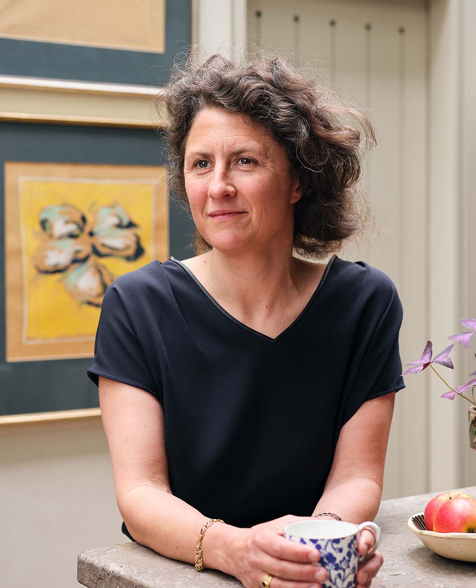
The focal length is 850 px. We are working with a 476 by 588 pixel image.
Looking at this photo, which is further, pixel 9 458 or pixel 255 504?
pixel 9 458

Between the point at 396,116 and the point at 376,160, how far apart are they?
0.19m

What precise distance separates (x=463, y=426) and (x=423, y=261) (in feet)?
2.09

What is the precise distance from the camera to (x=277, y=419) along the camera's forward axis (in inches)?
57.9

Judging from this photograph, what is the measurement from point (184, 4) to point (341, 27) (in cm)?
71

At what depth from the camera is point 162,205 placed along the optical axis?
2565mm

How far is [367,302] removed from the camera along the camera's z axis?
1.56 metres

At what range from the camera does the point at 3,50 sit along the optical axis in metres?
2.33

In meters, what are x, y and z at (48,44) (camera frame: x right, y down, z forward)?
(-0.53, -0.70, 2.39)

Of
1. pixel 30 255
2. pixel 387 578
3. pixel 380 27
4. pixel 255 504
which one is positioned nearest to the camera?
pixel 387 578

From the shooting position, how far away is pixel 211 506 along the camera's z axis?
1463 mm

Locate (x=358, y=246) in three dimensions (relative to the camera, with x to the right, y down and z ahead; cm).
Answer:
(25, -10, 178)

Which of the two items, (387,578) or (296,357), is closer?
(387,578)

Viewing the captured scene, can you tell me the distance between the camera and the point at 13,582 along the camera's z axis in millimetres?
2405

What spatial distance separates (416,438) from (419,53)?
1447mm

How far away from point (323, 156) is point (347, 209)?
17 cm

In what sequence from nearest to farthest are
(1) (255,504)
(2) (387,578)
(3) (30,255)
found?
(2) (387,578), (1) (255,504), (3) (30,255)

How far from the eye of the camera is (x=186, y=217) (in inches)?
103

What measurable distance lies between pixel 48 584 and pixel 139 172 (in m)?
1.22

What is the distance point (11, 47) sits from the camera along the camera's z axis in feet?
7.67

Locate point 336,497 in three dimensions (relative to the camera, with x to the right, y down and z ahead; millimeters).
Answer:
(156, 322, 1352)

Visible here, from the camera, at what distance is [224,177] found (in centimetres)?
142

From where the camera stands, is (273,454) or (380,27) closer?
(273,454)
